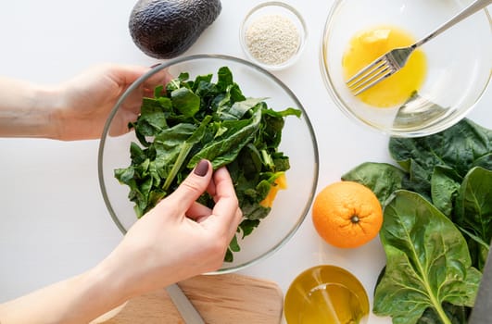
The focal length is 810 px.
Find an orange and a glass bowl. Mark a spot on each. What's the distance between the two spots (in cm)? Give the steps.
Orange: pixel (346, 214), depth ≈ 81.7 cm
Glass bowl: pixel (289, 145), depth ≈ 83.8 cm
Offset across the image ≈ 9.0 cm
Depth offset = 83.8 − 81.7 = 2.1 cm
Total distance = √(offset across the image² + depth offset²) = √(9.0² + 2.1²) = 9.2 cm
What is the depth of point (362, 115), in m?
0.88
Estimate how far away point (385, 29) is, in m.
0.88
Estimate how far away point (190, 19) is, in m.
0.83
